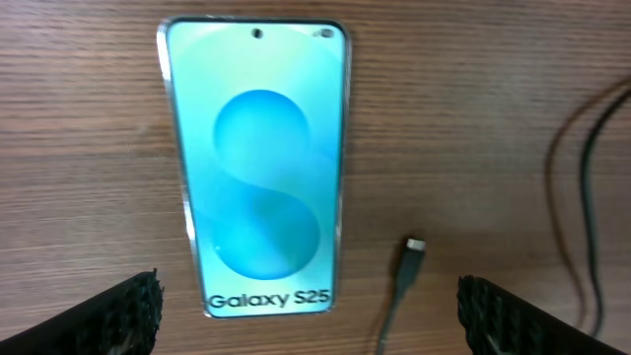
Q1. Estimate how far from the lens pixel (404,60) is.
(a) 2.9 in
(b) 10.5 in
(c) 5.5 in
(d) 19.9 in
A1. c

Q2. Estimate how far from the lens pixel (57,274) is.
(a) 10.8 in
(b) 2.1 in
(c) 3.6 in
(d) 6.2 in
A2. d

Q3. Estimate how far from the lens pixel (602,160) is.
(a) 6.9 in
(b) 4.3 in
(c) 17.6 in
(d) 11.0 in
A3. a

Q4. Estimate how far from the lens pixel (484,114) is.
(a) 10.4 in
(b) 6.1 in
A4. b

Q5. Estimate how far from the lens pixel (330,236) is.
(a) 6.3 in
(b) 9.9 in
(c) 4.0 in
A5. a

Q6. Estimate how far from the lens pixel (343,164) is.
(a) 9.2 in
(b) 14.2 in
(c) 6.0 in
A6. c

